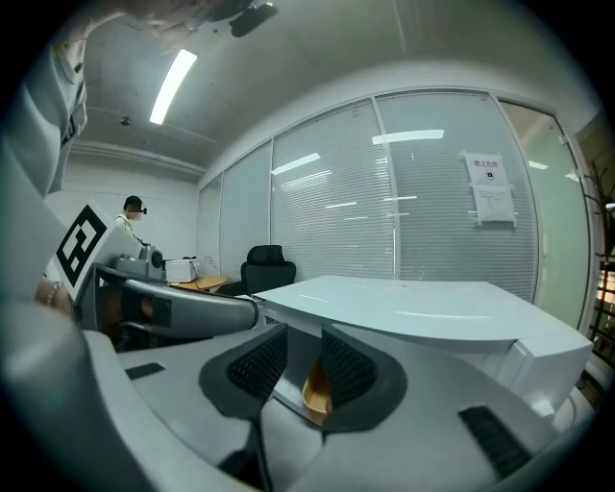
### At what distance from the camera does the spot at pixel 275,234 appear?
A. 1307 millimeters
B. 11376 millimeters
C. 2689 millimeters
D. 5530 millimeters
A

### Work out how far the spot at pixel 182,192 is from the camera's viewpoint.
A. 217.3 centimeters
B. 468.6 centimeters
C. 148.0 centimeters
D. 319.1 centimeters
A

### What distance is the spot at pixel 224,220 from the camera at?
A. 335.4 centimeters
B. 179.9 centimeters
B

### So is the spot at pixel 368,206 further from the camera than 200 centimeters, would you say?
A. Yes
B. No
B

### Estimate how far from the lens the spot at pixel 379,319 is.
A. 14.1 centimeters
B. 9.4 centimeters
A

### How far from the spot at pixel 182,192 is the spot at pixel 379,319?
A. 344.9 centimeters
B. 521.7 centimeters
A

